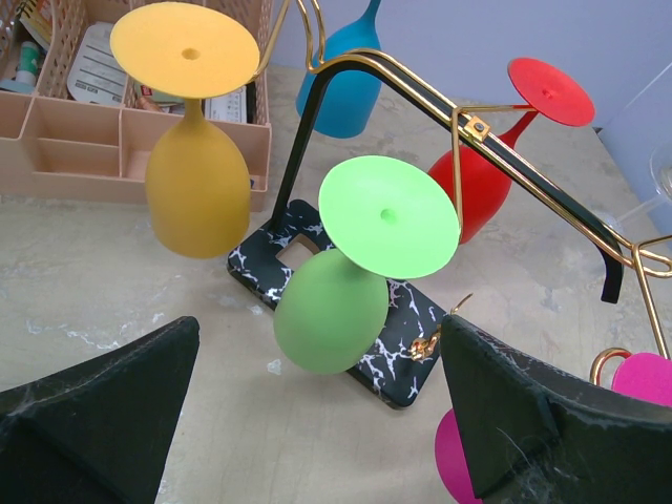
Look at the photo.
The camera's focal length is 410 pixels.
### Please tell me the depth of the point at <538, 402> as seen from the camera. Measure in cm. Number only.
7.8

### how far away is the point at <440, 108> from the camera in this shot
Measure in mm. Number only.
273

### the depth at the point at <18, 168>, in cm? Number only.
41.2

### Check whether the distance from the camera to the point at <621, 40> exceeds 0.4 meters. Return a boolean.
true

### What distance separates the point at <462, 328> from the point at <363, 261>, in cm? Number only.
6.9

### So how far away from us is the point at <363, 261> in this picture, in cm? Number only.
18.8

